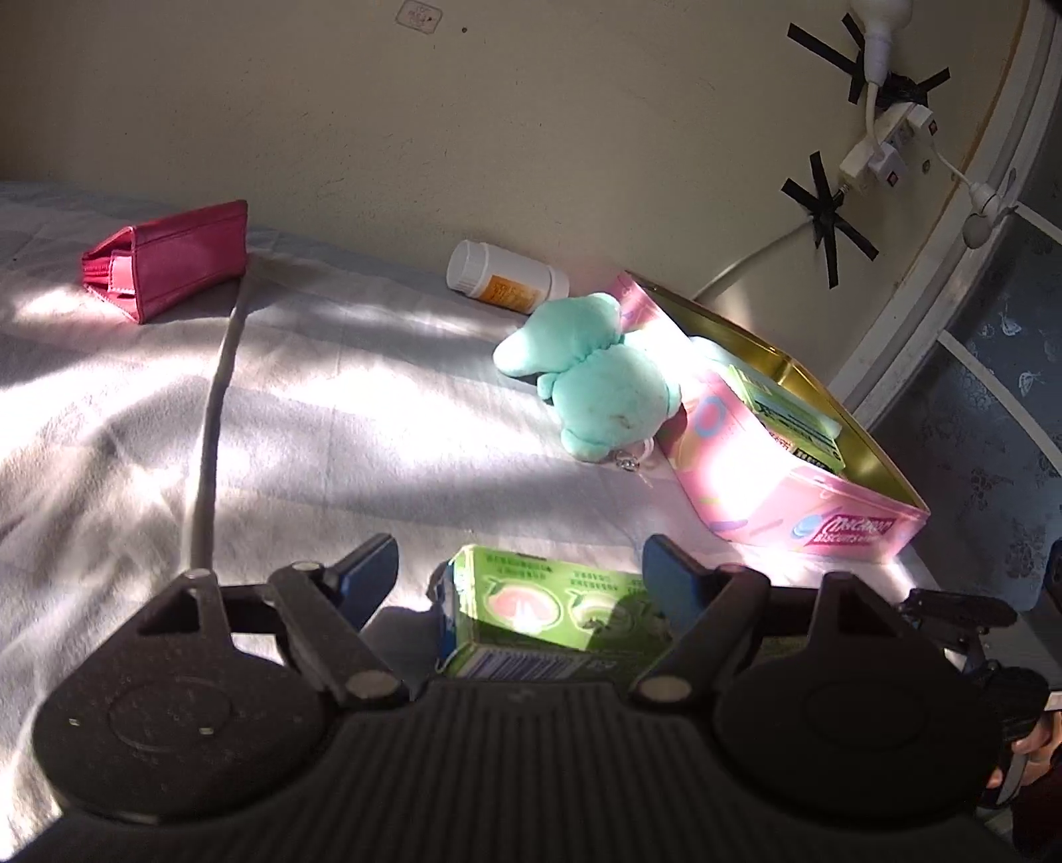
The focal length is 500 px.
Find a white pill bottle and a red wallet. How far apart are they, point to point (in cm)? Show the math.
White pill bottle: pixel (507, 275), depth ≈ 41.0 cm
Red wallet: pixel (169, 259), depth ≈ 21.1 cm
Offset across the image ≈ 18.6 cm
Depth offset = 41.0 − 21.1 = 19.9 cm
Straight-line distance = √(offset across the image² + depth offset²) = √(18.6² + 19.9²) = 27.2 cm
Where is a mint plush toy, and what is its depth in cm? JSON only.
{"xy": [590, 371], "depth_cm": 28.6}
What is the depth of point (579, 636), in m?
0.139
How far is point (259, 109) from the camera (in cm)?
30.2
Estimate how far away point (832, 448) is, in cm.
38.7
